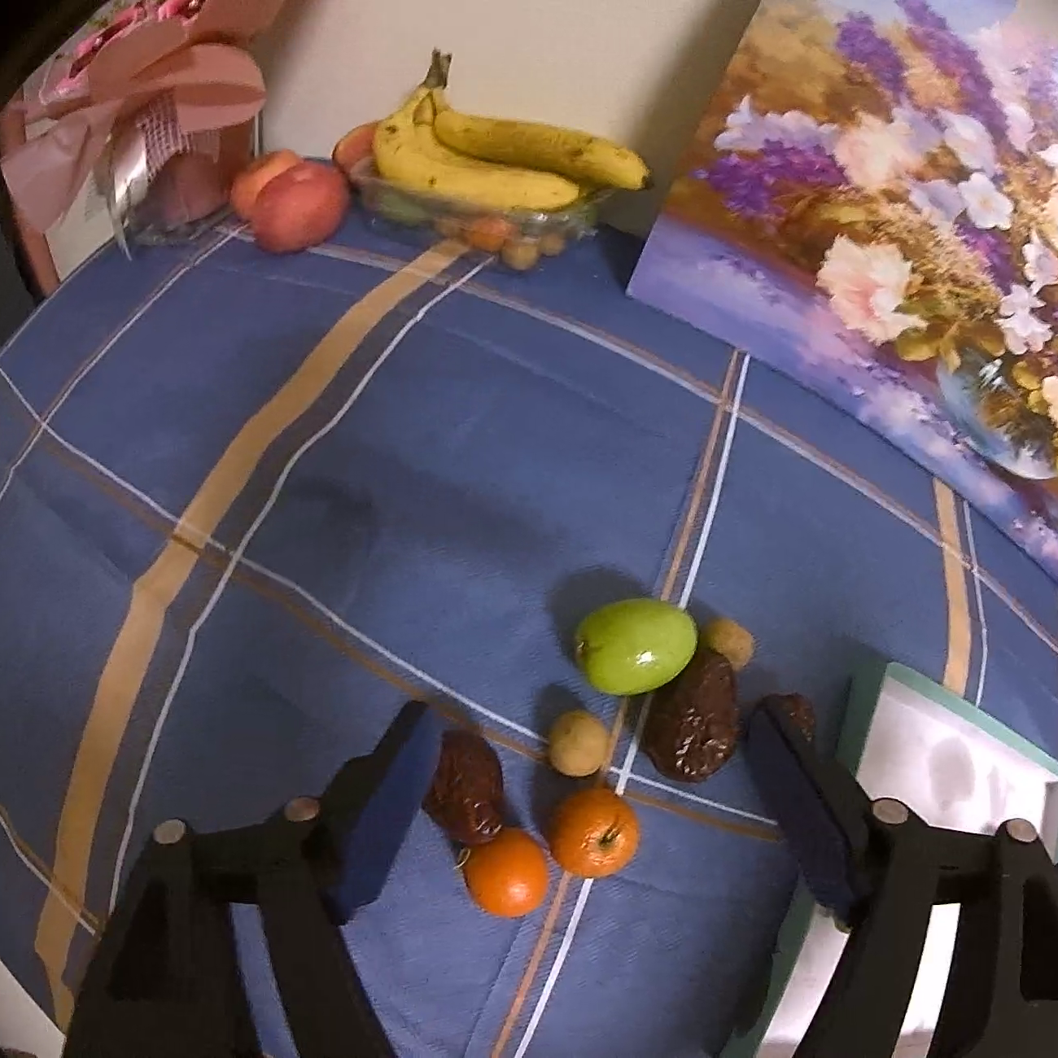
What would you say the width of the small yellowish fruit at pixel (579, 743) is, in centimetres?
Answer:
around 2.6 centimetres
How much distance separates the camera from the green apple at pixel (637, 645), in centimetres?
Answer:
around 19.3 centimetres
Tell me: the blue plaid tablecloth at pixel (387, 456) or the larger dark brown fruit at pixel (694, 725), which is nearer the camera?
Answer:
the larger dark brown fruit
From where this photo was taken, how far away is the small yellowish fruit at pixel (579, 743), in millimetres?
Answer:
around 184 millimetres
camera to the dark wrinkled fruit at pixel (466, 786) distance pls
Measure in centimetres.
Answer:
around 15.6 centimetres
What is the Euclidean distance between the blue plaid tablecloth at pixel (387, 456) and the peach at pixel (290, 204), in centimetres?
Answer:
around 23.3 centimetres
